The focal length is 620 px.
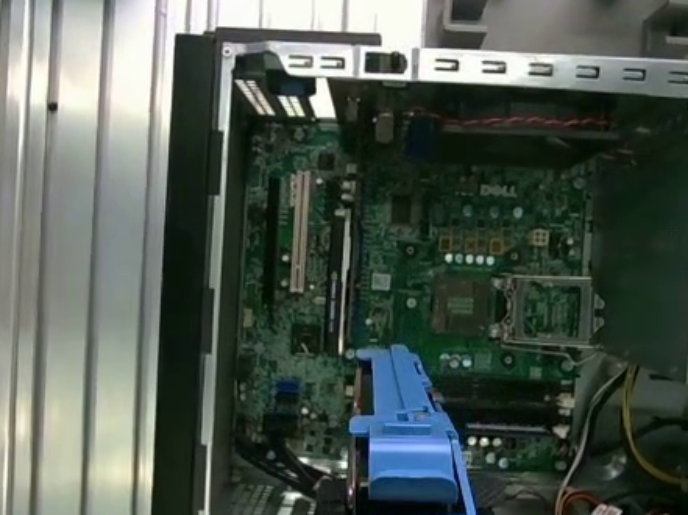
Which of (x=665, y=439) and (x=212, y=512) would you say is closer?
(x=212, y=512)

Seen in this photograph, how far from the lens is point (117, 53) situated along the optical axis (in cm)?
48.3

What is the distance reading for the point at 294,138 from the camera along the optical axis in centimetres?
45.5

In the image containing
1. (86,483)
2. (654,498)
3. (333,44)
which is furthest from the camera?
(86,483)

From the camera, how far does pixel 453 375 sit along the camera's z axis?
44.4 cm

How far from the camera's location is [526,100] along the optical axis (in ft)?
0.987

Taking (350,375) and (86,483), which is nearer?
(350,375)

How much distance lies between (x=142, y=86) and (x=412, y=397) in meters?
0.391

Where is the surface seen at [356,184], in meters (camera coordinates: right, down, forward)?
(0.009, -0.052, 0.443)

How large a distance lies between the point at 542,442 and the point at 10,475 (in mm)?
407

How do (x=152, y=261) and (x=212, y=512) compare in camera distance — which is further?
(x=152, y=261)

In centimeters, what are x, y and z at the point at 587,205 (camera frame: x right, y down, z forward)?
(17.7, -3.8, 44.4)

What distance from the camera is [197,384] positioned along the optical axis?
297mm

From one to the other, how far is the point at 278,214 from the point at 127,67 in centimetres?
16.9

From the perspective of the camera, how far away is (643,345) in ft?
1.151

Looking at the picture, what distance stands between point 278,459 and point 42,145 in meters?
0.299

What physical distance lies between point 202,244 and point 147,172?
8.25 inches

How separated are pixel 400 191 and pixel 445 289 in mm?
79

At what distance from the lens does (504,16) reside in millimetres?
454

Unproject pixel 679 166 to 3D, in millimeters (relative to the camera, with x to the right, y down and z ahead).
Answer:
(179, -49, 323)

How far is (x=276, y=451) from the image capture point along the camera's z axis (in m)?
0.399

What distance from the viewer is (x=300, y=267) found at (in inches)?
17.31

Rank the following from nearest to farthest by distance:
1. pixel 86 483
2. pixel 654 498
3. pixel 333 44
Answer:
1. pixel 333 44
2. pixel 654 498
3. pixel 86 483
